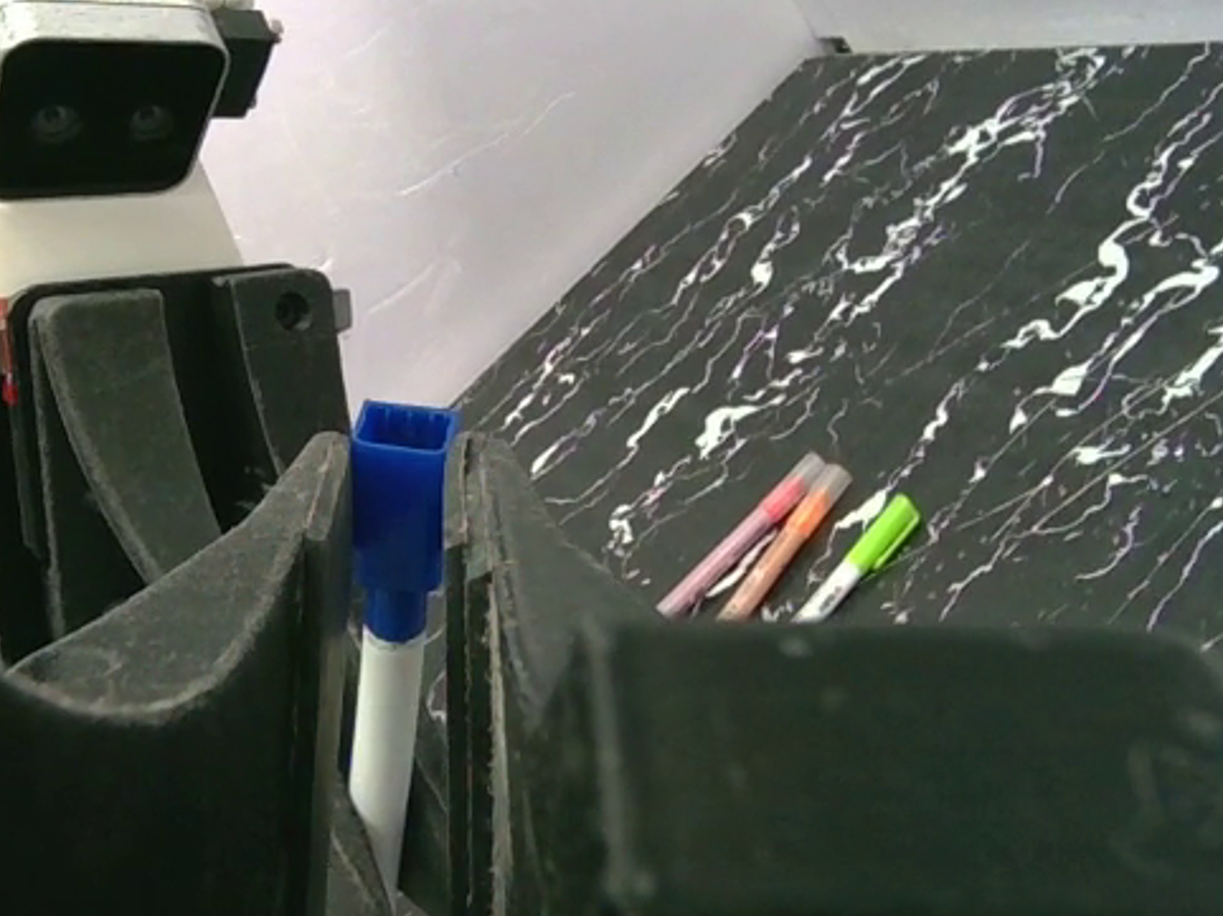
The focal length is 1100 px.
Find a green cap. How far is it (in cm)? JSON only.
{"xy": [894, 523], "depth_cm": 49.2}
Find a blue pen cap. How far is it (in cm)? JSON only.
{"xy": [399, 432], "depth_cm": 14.9}
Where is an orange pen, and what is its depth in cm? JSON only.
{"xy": [797, 534], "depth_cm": 52.2}
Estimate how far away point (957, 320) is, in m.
0.577
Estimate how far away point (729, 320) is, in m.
0.706
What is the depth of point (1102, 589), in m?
0.418
